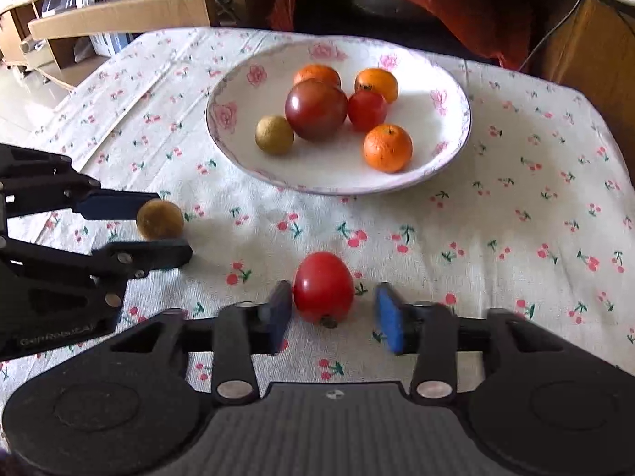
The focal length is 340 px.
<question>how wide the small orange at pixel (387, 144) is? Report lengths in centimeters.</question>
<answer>I'd estimate 3.0 centimeters.</answer>
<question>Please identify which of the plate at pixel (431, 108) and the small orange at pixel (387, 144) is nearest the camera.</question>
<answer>The small orange sits closer.</answer>
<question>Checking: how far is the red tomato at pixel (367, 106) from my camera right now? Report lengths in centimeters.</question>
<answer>21.9 centimeters from the camera.</answer>
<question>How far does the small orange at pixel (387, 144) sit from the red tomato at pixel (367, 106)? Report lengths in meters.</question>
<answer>Roughly 0.040 meters in a straight line.</answer>
